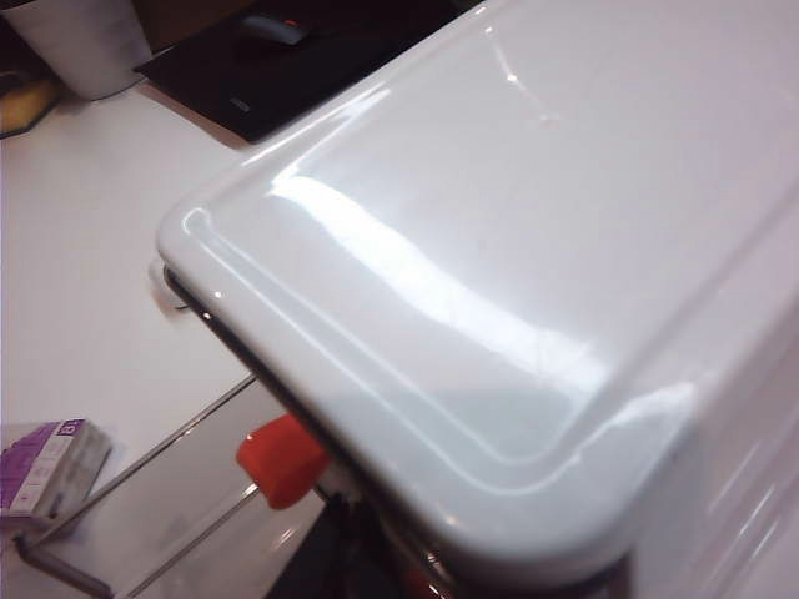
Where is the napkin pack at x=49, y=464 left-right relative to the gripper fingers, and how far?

About 17.2 centimeters to the left.

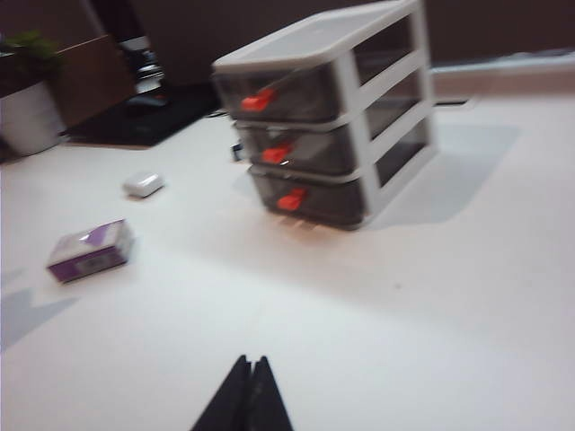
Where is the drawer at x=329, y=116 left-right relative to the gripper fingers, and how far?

About 3.2 centimeters to the right.

